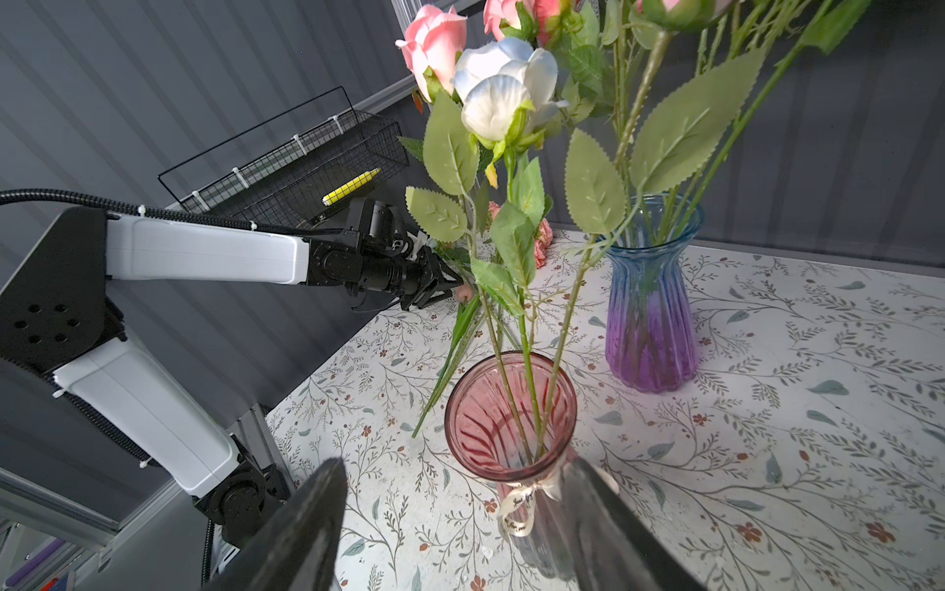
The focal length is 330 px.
tip-to-white-bloomed flower at 507,75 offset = right by 35 millimetres, up by 106 millimetres, forward by 178 millimetres
tip-to-stem at 657,52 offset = right by 101 millimetres, up by 111 millimetres, forward by 129 millimetres
measured depth of the blue-to-purple vase at 651,335 = 370 millimetres
range to the pink vase at 484,436 from gripper tips = 192 millimetres
the blue-to-purple vase at 651,335 lateral side vs the fingertips = right
